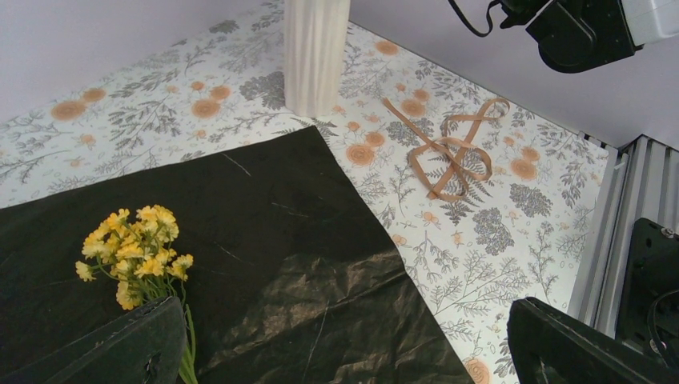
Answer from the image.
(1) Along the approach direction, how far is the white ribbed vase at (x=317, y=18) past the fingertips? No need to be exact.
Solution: Roughly 38 centimetres.
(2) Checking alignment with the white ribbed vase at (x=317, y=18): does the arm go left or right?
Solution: The white ribbed vase at (x=317, y=18)? left.
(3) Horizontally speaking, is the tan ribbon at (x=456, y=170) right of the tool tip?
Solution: Yes
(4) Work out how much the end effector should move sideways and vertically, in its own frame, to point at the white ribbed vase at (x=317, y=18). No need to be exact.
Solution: Move the gripper 3 centimetres to the left and 8 centimetres up.
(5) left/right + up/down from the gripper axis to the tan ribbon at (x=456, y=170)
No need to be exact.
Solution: The sideways and vertical offset from the gripper's axis to the tan ribbon at (x=456, y=170) is 16 centimetres to the right and 11 centimetres down.
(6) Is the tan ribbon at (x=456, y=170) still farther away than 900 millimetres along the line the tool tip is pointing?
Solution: No
